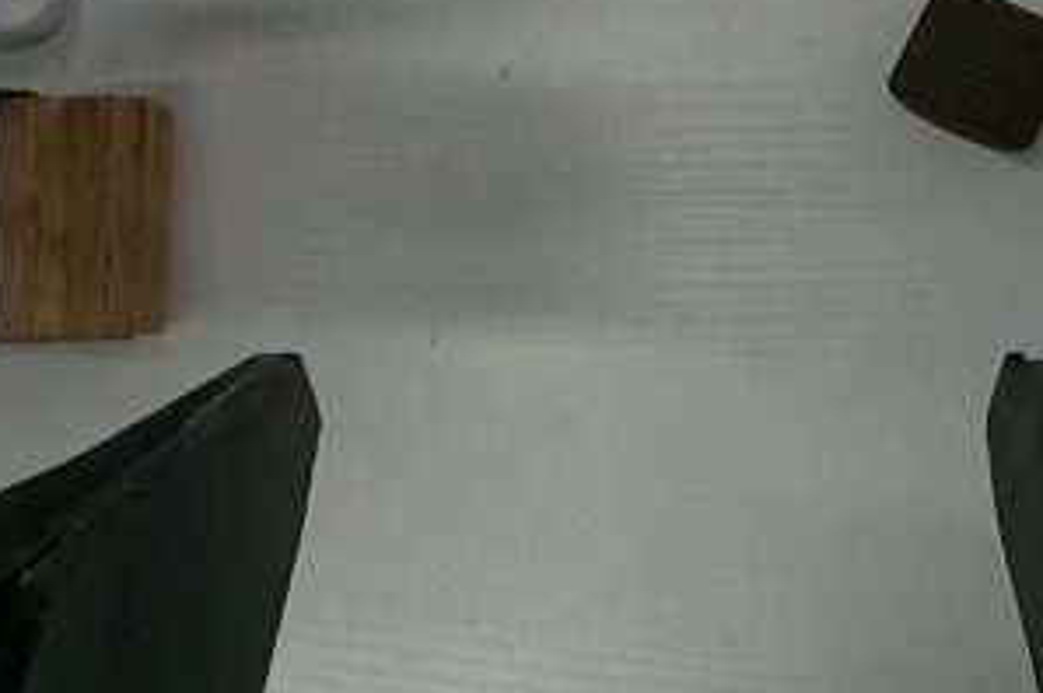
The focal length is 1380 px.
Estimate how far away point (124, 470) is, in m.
0.107
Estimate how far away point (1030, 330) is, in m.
0.319
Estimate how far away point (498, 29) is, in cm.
34.8
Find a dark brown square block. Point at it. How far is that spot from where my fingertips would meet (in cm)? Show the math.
Where the fingertips would meet: pixel (642, 387), depth ≈ 14.9 cm
Dark brown square block: pixel (985, 61), depth ≈ 31.2 cm
Forward = object depth - fingertip depth = 31.2 - 14.9 = 16.3 cm
Right of the fingertips ≈ 7.8 cm
Down from the fingertips ≈ -5.1 cm
Total distance = √(forward² + right² + down²) = √(16.3² + 7.8² + (-5.1)²) = 18.8 cm
